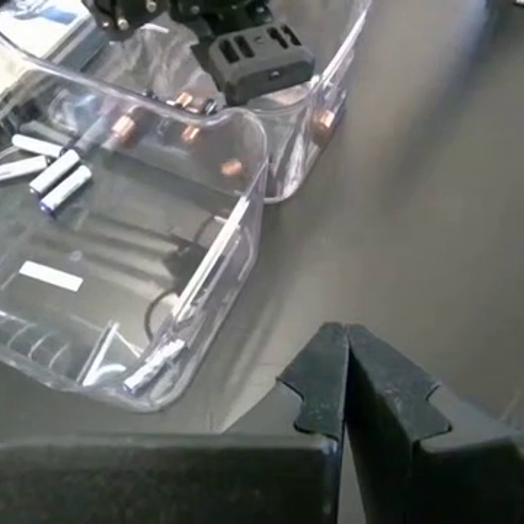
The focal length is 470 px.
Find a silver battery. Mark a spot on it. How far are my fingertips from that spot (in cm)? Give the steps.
Where the fingertips would meet: pixel (343, 348), depth ~ 11.0 cm
Silver battery: pixel (41, 184), depth ~ 35.5 cm
Forward = object depth - fingertip depth = 35.5 - 11.0 = 24.5 cm
Right of the fingertips ~ -20.6 cm
Down from the fingertips ~ -8.1 cm
Total distance = sqrt(forward**2 + right**2 + down**2) = sqrt(24.5**2 + (-20.6)**2 + (-8.1)**2) = 33.0 cm
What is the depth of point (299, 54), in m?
0.254
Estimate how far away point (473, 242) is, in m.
0.350
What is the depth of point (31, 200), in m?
0.359
